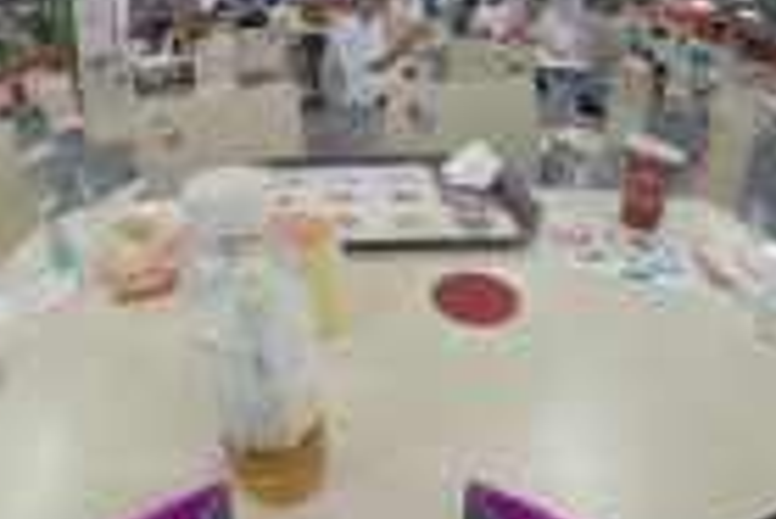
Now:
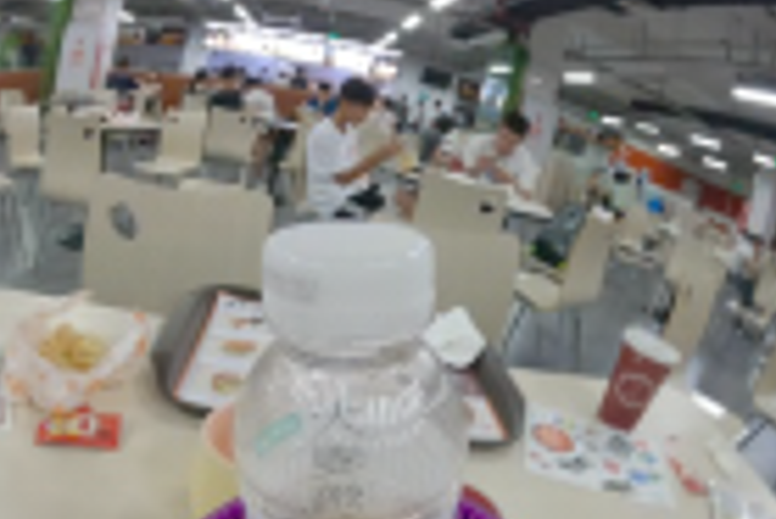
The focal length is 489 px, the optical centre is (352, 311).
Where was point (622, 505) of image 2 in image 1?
[644, 291]
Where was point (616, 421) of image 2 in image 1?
[638, 223]
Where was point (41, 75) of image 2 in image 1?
[62, 48]
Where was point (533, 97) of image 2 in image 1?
out of view
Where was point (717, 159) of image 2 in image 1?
[749, 9]
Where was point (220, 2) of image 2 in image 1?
out of view
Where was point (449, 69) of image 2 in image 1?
out of view
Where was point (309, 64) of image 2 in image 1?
out of view
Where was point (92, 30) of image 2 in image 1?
out of view
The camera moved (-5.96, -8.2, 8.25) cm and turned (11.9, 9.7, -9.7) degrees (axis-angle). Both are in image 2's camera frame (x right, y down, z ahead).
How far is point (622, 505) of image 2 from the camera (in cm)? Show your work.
In image 1: (644, 291)
Lens distortion: too large to triangulate
Estimated depth ~ 44.6 cm
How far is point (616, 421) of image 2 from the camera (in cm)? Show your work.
In image 1: (638, 223)
Lens distortion: too large to triangulate
Estimated depth ~ 58.9 cm
